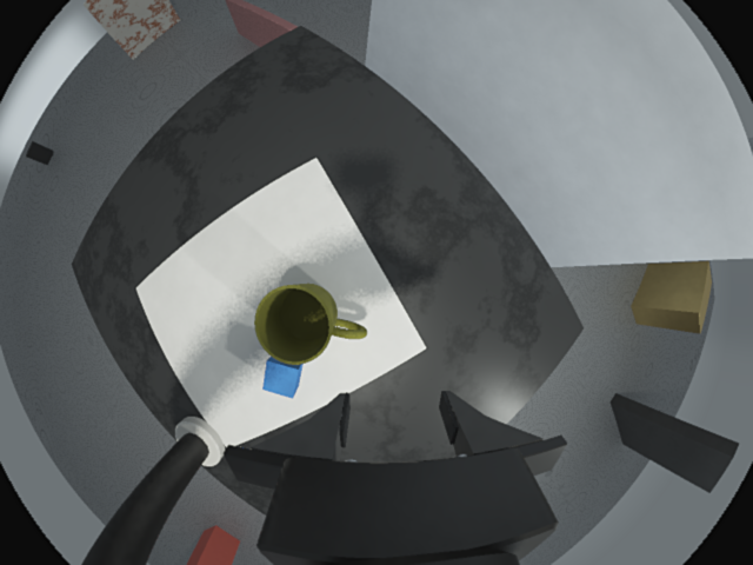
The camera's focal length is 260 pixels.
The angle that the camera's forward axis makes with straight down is 6°.
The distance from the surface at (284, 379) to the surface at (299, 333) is 2.5 inches.
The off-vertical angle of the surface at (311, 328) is 90°.
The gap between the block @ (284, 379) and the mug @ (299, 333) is 1.0 inches.
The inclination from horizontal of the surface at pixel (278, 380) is 0°.
